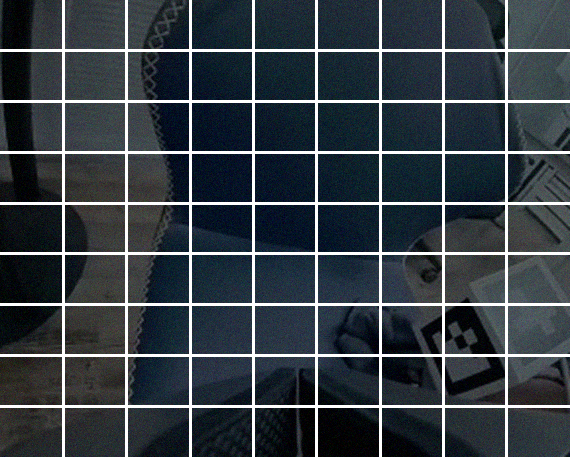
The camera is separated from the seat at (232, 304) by 31 cm.
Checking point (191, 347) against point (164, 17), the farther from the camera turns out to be point (191, 347).
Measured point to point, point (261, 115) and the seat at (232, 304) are 19 cm apart.
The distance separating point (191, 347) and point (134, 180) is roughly 90 cm.
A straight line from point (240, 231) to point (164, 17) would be 25 cm long.
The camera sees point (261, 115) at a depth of 26 cm.
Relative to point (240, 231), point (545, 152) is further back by 58 cm.
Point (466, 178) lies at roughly 35 cm from the camera.
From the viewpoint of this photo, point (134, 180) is 99 cm away.
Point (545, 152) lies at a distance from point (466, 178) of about 104 cm.
